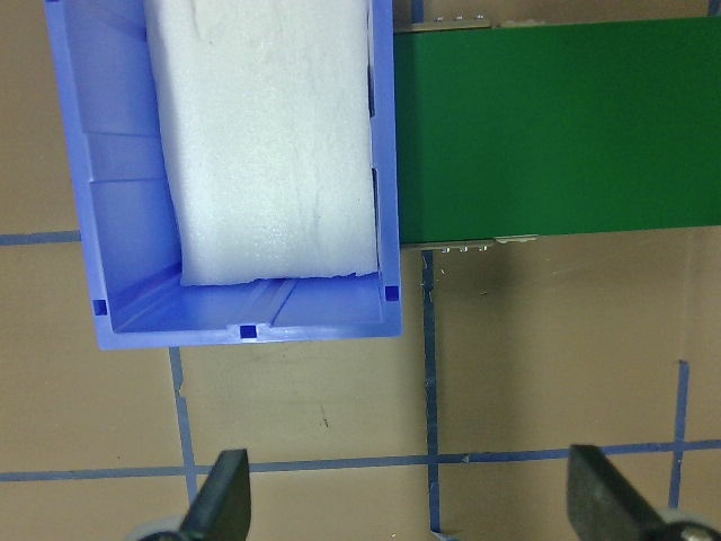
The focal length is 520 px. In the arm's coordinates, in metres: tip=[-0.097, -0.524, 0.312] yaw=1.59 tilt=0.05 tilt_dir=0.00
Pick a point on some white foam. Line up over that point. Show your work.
White foam: at (261, 79)
Spot straight below the gripper: (384, 315)
Offset right in the picture ≈ -0.091 m
Offset up in the picture ≈ 0.167 m
Picture right, in the arm's axes = (cos(yaw), sin(yaw)) = (cos(1.59), sin(1.59)) = (-0.019, 1.000)
Picture up, in the arm's axes = (-sin(yaw), cos(yaw)) = (-1.000, -0.019)
Move = offset right * picture right + offset up * picture up = -0.091 * (-0.019, 1.000) + 0.167 * (-1.000, -0.019) = (-0.165, -0.094) m
New position = tip + move = (-0.097, -0.524) + (-0.165, -0.094) = (-0.262, -0.618) m
Length of the move = sqrt((-0.165)^2 + (-0.094)^2) = 0.190 m
Lined up before moving (within 0.02 m)? 0.190 >= 0.02, so no
